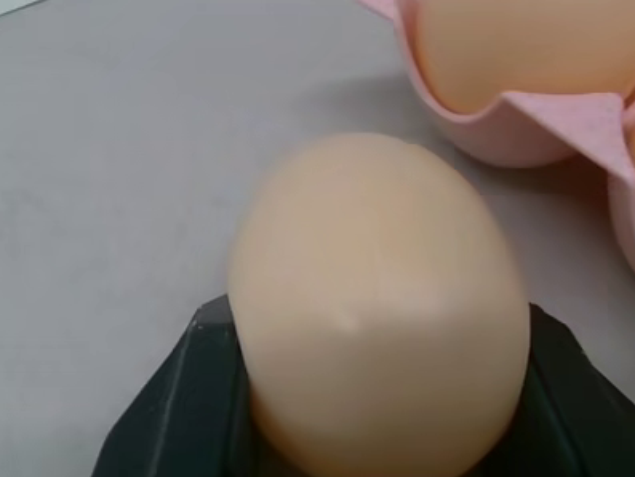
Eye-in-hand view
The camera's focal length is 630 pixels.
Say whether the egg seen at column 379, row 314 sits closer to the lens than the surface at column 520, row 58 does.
Yep.
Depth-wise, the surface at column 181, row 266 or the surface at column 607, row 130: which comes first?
The surface at column 607, row 130 sits closer.
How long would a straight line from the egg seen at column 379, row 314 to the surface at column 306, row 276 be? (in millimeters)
I'd say 9 mm.
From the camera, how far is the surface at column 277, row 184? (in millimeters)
It's roughly 81 mm from the lens.
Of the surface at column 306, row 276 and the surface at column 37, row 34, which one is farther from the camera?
The surface at column 37, row 34 is farther.
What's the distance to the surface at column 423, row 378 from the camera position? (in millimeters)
Approximately 64 mm.
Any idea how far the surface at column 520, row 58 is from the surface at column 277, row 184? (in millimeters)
Straight line: 38 mm.
